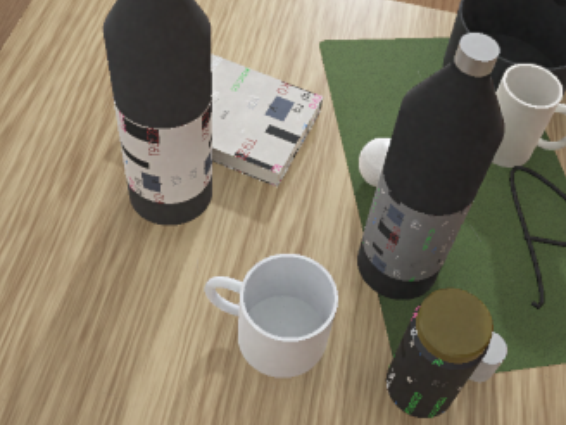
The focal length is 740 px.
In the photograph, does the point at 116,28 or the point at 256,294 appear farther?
the point at 256,294

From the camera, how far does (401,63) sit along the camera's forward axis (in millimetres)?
958

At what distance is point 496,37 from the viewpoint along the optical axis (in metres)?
0.997

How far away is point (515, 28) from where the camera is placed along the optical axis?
98.8 cm

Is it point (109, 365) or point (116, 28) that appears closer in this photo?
point (116, 28)

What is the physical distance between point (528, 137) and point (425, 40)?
0.238 m

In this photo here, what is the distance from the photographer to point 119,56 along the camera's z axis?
23.76 inches

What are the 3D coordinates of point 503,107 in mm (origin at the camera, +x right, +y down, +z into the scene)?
(248, -118, 810)

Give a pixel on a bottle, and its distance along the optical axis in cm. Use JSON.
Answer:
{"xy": [161, 88], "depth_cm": 62.2}

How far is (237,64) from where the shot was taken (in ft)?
2.947

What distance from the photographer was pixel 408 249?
0.680 metres

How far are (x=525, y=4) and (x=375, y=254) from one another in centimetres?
46.1

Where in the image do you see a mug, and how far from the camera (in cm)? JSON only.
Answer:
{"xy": [530, 118], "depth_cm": 79.7}

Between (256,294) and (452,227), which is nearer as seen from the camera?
(452,227)

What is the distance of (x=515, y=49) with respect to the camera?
3.234ft

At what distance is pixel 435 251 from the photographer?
0.683 metres

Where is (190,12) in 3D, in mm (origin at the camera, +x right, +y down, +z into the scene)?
(-74, -161, 599)

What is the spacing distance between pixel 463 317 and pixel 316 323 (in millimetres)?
180

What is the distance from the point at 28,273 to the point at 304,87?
1.273ft
